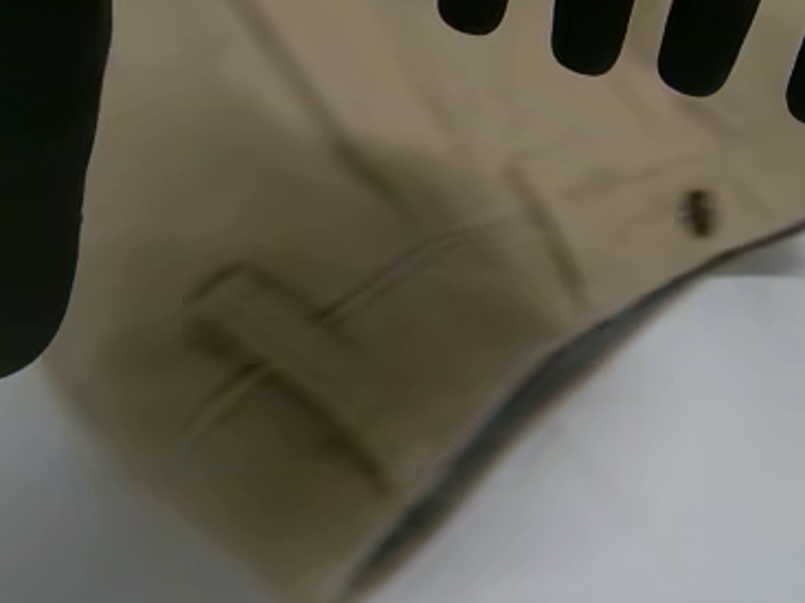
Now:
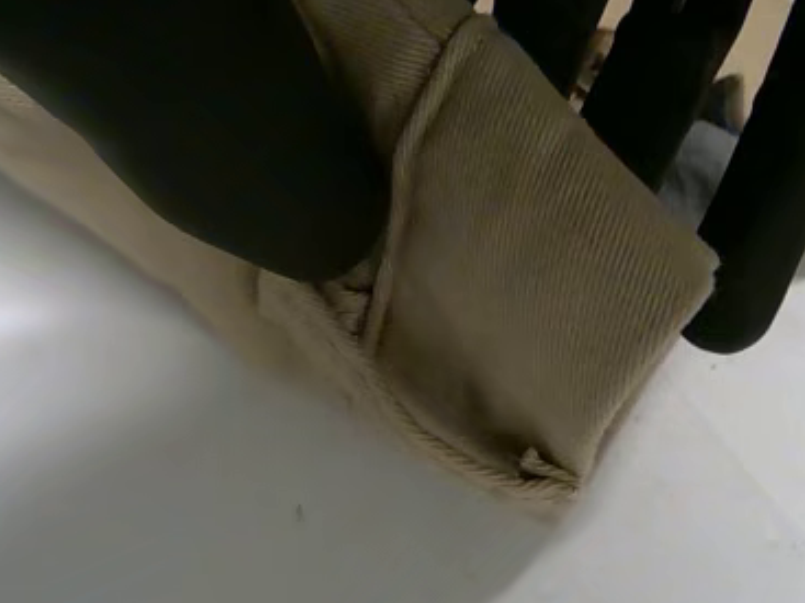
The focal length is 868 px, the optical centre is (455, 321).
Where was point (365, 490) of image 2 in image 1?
[102, 444]
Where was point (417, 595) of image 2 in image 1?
[96, 542]
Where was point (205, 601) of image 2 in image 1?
out of view
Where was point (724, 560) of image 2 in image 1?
out of view
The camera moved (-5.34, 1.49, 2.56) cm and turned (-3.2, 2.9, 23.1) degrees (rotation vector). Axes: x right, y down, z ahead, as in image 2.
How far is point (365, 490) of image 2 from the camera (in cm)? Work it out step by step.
Match in image 1: (102, 444)
Lens distortion: small
Corrected for the turn = (102, 444) rotated by (3.2, -2.9, -23.1) degrees = (123, 536)
Disparity in x = 123 - 365 = -242 px
Pixels from centre = 123 - 455 = -332 px
Depth = (focal length * move right - pixels from centre * move ahead) / disparity = (868 * (-5.34) - (-332) * 2.56) / (-242) = (-4635.12 - (-849.92)) / (-242) = -3785.2 / (-242) = 15.6 cm
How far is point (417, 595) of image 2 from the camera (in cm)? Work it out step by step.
Match in image 1: (96, 542)
Lens distortion: small
Corrected for the turn = (96, 542) rotated by (3.2, -2.9, -23.1) degrees = (159, 627)
Disparity in x = 159 - 417 = -258 px
Pixels from centre = 159 - 455 = -296 px
Depth = (focal length * move right - pixels from centre * move ahead) / disparity = (868 * (-5.34) - (-296) * 2.56) / (-258) = (-4635.12 - (-757.76)) / (-258) = -3877.36 / (-258) = 15.0 cm
